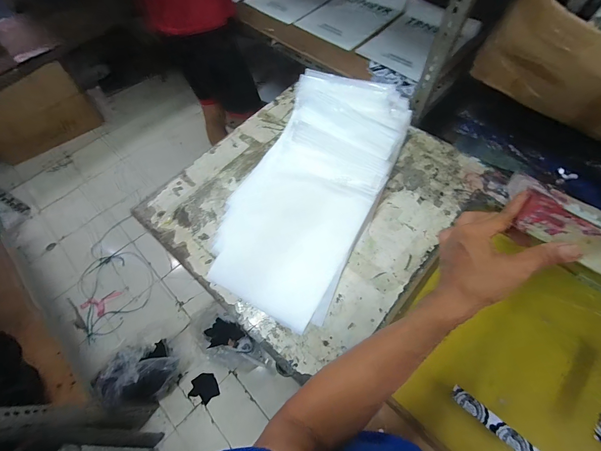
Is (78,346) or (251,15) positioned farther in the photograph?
(78,346)

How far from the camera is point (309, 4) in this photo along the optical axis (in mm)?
1085

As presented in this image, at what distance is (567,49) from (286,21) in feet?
2.717

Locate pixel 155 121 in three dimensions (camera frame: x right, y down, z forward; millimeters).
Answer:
(-987, -711, 1979)

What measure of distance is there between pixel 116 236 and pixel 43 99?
921 mm

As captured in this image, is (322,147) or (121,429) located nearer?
(322,147)

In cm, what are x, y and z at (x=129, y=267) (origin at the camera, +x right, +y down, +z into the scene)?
(-88.4, 21.8, 149.7)

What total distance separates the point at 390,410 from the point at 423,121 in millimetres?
927

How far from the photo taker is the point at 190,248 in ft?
2.261

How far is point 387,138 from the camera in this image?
691 mm

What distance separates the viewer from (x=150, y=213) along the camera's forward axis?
0.734 metres

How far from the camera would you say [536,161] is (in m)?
0.884

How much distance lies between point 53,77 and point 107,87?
1.732 feet

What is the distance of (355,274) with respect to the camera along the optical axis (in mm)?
642

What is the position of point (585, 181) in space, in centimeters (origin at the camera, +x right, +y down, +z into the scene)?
(80.2, -12.5, 81.8)

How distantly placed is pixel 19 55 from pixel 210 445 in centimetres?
227.0

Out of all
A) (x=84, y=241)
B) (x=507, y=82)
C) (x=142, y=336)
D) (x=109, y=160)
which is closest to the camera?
(x=507, y=82)

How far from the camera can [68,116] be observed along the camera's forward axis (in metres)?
1.789

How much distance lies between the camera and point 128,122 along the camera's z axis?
188.9 centimetres

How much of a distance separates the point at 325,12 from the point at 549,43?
0.737 meters

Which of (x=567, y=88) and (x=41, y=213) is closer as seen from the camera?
(x=567, y=88)

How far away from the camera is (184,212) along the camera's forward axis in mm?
736

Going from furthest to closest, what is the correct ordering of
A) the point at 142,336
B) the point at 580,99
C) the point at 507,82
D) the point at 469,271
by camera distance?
1. the point at 142,336
2. the point at 507,82
3. the point at 580,99
4. the point at 469,271
